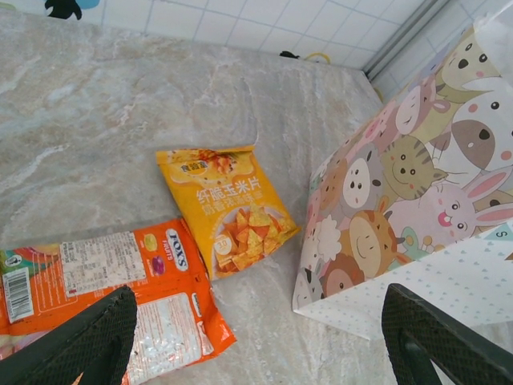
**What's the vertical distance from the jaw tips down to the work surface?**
Approximately 219 millimetres.

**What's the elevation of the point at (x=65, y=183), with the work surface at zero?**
Approximately 0 millimetres.

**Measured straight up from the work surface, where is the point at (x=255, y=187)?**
Approximately 18 millimetres.

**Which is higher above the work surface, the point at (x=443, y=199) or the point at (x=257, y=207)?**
The point at (x=443, y=199).

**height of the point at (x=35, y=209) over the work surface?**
Approximately 0 millimetres.

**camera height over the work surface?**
Approximately 307 millimetres.

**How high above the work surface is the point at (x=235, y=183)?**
Approximately 17 millimetres.

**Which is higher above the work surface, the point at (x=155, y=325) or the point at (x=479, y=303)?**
The point at (x=479, y=303).

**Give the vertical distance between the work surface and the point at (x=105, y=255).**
Approximately 27 millimetres.

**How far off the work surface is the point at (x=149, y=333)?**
Approximately 26 millimetres.

